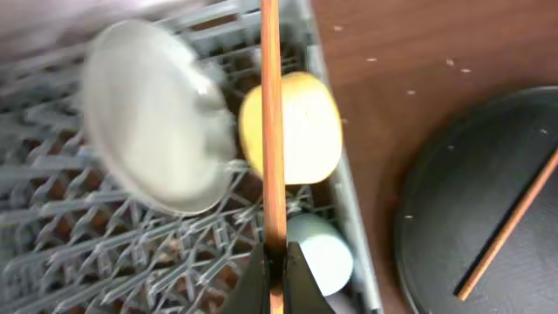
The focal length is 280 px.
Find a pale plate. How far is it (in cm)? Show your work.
Position in the image: (157, 131)
Endpoints: (98, 35), (215, 203)
Span in pixels = √((215 − 98)² + (203 − 35)²) = 205 px
Actual span ≈ 17.5 cm
Depth = focal length × actual span / span in pixels = 280 × 17.5 / 205 = 23.9 cm
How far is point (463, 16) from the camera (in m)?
0.37
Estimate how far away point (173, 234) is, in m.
0.37
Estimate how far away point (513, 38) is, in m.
0.36
